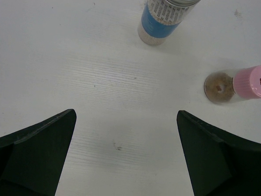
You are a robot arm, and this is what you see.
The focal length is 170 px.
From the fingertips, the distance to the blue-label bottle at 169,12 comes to fourteen centimetres.
